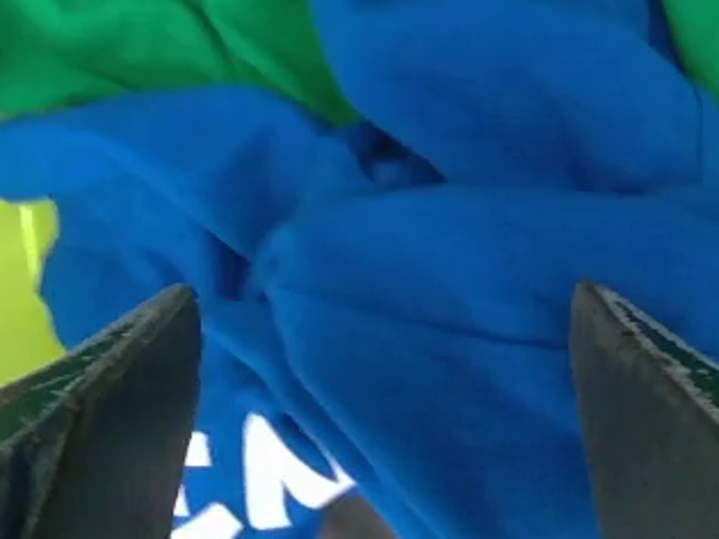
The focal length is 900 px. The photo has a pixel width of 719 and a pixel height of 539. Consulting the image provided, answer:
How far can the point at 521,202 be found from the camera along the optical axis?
0.159m

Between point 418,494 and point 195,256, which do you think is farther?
point 195,256

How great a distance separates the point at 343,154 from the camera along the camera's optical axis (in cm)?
21.2

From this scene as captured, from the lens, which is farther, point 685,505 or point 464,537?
point 464,537

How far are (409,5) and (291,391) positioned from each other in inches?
3.36

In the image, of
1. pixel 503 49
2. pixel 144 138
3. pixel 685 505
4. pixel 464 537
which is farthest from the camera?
pixel 144 138

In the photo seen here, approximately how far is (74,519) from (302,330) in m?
0.070

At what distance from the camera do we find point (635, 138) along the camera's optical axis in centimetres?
18.2

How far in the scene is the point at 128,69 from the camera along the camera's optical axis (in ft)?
0.804

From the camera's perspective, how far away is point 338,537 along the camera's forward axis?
0.620 ft

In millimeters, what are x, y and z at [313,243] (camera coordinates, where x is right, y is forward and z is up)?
(-8, 164, 5)

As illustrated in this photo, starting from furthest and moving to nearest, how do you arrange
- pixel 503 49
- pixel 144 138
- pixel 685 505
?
pixel 144 138
pixel 503 49
pixel 685 505

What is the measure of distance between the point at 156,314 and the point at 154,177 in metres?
0.109

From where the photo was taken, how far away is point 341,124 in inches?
9.11

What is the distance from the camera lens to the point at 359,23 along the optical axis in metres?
0.192

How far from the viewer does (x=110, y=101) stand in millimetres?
236

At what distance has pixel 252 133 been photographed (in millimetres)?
230

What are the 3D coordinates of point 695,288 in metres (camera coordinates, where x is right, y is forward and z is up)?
(0.057, 0.150, -0.003)

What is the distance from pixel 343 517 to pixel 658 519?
0.313 feet

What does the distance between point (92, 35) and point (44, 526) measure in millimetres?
181

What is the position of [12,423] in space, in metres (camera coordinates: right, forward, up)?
(-0.034, 0.091, -0.015)

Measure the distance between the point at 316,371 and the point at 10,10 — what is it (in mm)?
137

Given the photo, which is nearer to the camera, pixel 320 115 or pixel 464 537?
pixel 464 537
